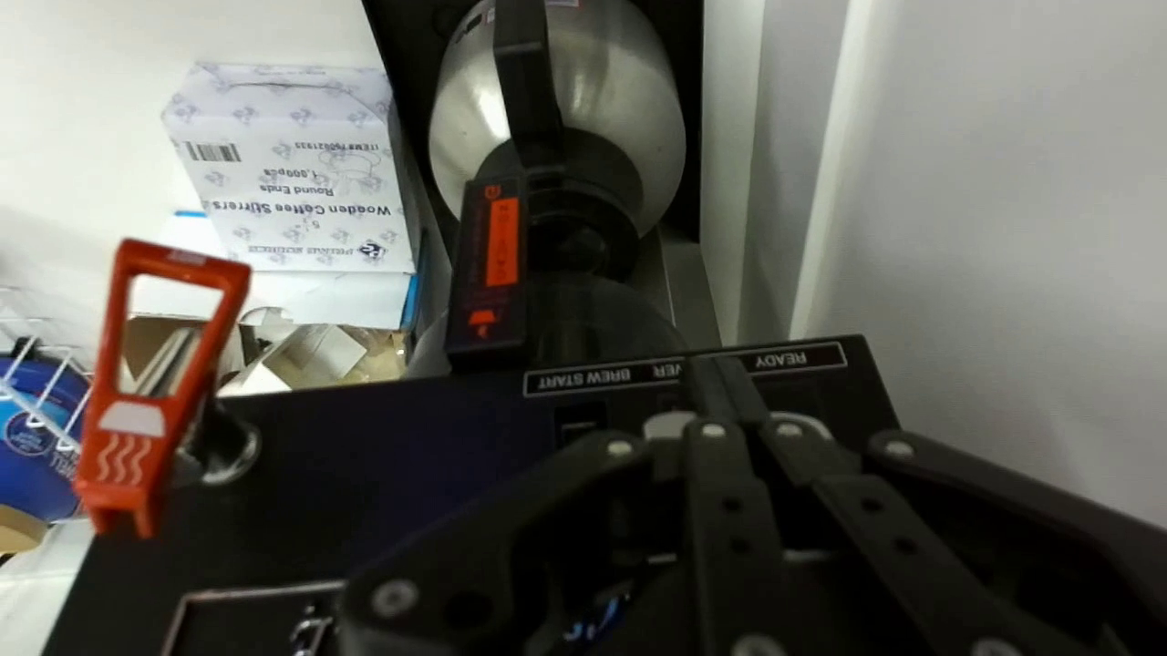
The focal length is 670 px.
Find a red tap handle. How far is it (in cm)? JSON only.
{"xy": [138, 445], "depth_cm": 14.2}
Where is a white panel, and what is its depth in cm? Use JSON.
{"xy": [985, 237], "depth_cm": 25.0}
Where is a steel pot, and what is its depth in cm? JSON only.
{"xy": [603, 82], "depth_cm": 38.8}
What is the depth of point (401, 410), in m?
0.19
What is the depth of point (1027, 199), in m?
0.22
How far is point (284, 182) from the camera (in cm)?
46.9
